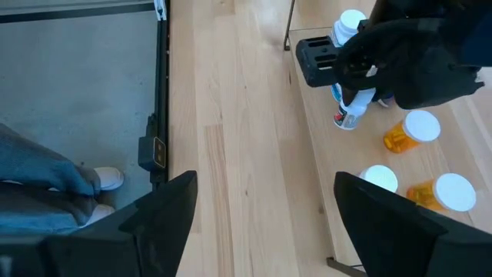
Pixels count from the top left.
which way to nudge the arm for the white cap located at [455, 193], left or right right
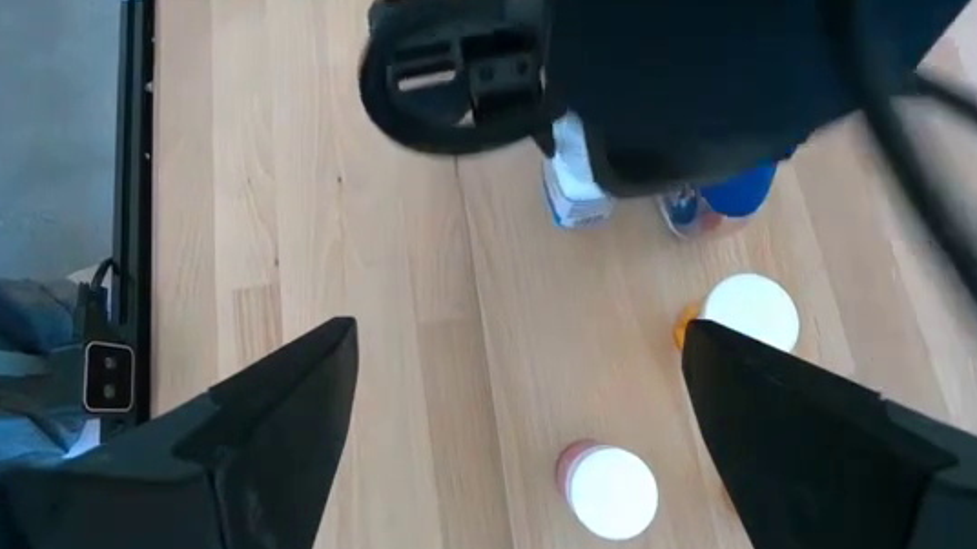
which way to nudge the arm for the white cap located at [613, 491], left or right right
